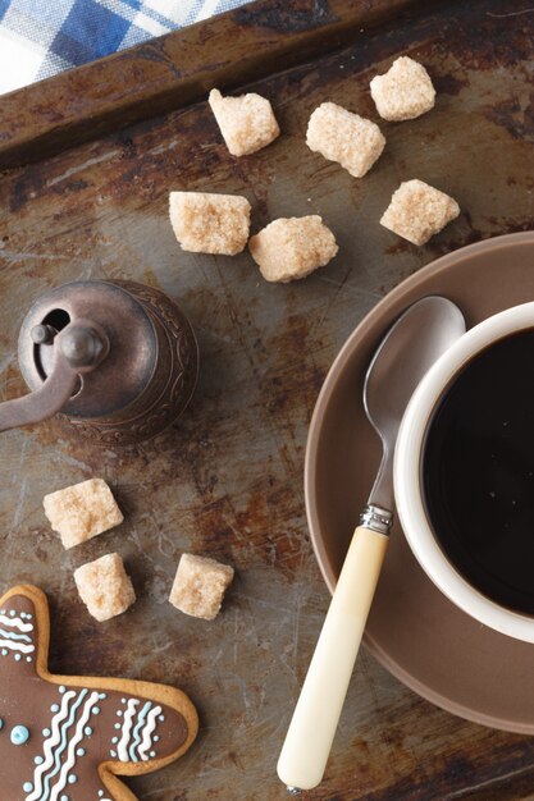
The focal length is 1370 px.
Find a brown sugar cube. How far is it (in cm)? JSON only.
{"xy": [292, 247], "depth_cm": 40.0}
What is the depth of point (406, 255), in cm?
41.1
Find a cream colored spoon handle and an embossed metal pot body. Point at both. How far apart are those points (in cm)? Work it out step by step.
Cream colored spoon handle: pixel (333, 664), depth ≈ 33.9 cm
Embossed metal pot body: pixel (128, 364), depth ≈ 37.1 cm
Gap across the image ≈ 9.2 cm
Depth gap = 37.1 − 33.9 = 3.2 cm
Total distance = √(gap across the image² + depth gap²) = √(9.2² + 3.2²) = 9.7 cm
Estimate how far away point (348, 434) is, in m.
0.360
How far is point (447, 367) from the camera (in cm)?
32.8
